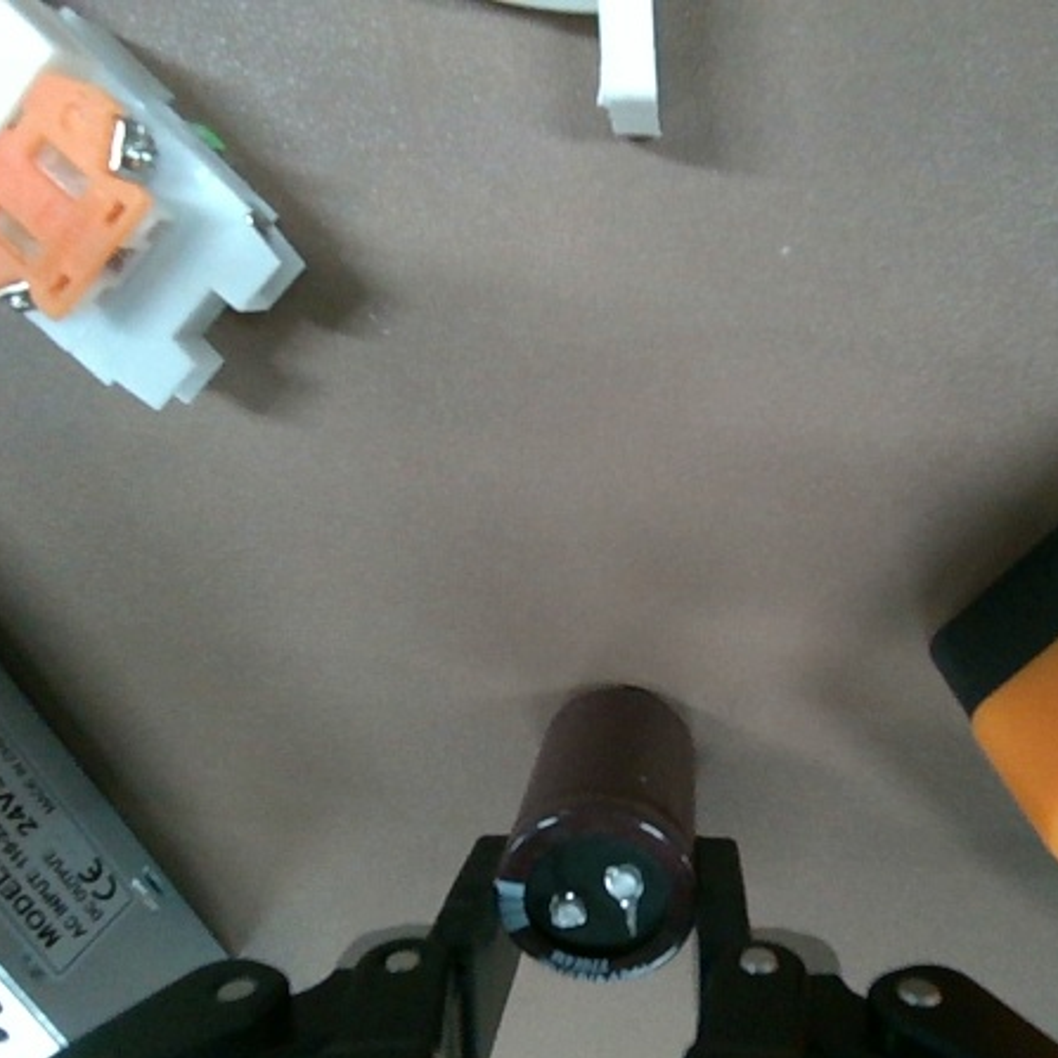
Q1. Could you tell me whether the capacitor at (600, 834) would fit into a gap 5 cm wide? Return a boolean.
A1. true

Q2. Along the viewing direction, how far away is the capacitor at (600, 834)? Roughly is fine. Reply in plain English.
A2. 13 cm or so.

